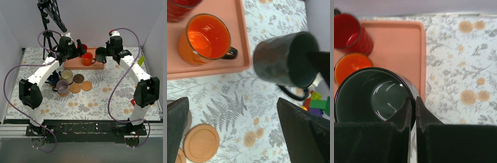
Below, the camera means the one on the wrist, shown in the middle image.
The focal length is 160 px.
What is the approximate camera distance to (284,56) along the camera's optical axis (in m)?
0.231

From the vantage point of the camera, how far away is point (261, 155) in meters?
0.480

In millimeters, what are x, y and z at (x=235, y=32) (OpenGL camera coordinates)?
(-36, 133, -425)

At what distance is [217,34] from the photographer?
0.328 m

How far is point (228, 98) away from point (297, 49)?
0.216m

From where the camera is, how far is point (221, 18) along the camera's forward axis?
40.0cm

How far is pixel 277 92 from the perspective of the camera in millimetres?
540

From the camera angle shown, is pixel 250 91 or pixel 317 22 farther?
pixel 317 22

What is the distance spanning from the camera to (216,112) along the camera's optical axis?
15.54 inches

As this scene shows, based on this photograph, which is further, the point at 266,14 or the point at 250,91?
the point at 266,14

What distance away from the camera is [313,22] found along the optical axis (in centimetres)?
69.9

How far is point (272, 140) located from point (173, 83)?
354 millimetres

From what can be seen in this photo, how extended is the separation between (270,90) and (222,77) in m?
0.181

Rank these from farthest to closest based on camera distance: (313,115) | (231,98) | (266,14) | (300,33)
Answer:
(266,14) → (231,98) → (300,33) → (313,115)

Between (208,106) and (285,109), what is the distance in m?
0.286

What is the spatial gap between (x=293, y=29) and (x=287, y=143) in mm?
567

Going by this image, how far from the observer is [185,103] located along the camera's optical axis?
0.439 feet

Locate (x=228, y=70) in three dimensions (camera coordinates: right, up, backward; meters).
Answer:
(-0.050, 0.027, -0.381)

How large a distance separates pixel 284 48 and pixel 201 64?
0.189m

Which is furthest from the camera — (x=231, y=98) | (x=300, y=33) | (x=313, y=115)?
(x=231, y=98)

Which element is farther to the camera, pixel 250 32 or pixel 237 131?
pixel 250 32

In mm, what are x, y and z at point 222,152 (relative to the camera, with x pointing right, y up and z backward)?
(-68, -186, -398)

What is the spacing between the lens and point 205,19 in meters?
0.292
